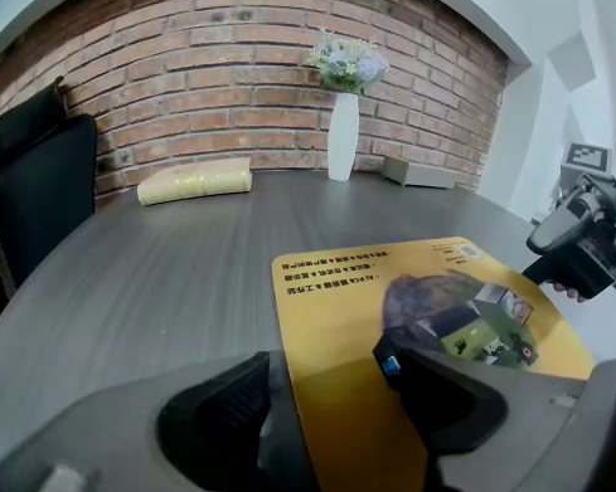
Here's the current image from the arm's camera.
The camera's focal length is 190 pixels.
> In terms of distance from the camera, does point (353, 305) exceed point (286, 242)? True or false?
False.
> In terms of distance from the camera, does point (222, 125) exceed point (331, 345)? True or false?
True.
> In terms of distance from the camera, does point (197, 149) exceed point (469, 152)? True or false?
False.
> What's the depth of point (224, 125) in this frame in millimeters?
The photo places point (224, 125) at a depth of 467 millimeters.
> How far does point (353, 305) sit from point (331, 345) in millimeters?
The real-world distance between point (331, 345) and point (353, 305) is approximately 39 millimeters.
